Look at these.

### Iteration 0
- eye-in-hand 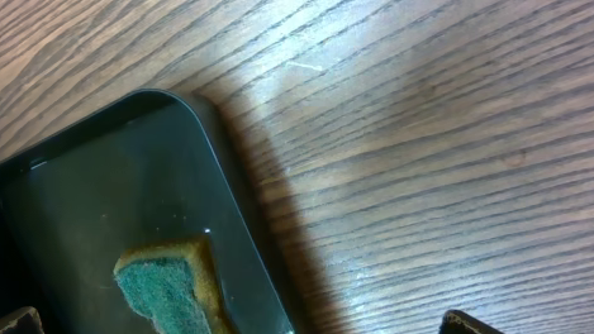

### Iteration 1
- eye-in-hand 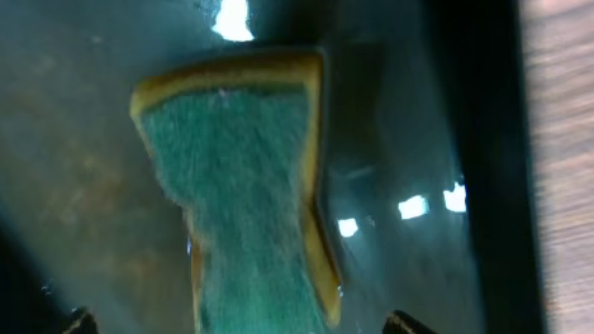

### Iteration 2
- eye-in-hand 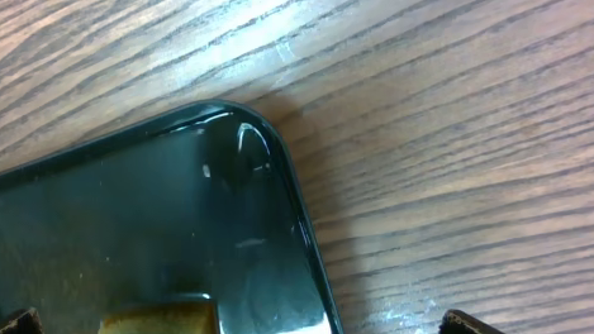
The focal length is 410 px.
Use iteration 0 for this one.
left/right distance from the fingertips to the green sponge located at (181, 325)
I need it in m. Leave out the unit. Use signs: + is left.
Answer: 0.032
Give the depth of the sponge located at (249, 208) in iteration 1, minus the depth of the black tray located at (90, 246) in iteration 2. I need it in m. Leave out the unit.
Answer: -0.078
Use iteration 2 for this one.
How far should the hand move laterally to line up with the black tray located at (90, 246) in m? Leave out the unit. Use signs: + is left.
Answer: 0.071
